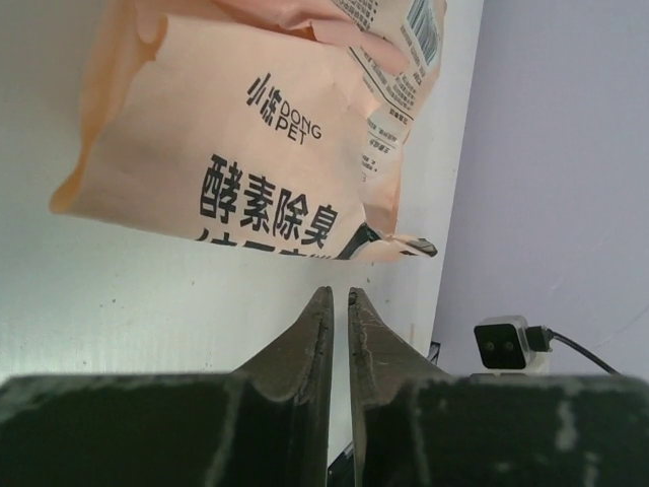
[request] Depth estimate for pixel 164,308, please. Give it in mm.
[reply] approximately 173 mm
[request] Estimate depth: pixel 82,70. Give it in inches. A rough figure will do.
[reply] approximately 5 in
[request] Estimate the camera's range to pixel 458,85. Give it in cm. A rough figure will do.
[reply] approximately 55 cm
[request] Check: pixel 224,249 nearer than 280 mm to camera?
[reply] yes
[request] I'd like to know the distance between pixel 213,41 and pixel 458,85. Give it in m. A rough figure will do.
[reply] approximately 0.49 m
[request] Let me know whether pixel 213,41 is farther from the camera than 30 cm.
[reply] no
